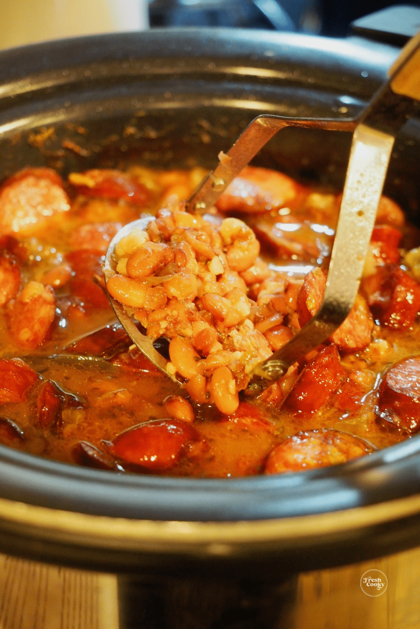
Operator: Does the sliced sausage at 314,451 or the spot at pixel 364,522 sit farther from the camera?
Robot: My answer is the sliced sausage at 314,451.
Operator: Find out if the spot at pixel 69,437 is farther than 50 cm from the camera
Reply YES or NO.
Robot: NO
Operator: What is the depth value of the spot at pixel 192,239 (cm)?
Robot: 38.1 cm.
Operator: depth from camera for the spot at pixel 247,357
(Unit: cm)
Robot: It's about 35.7 cm away.
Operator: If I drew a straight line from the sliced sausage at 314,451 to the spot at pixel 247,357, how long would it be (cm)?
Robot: Straight line: 5.4 cm.
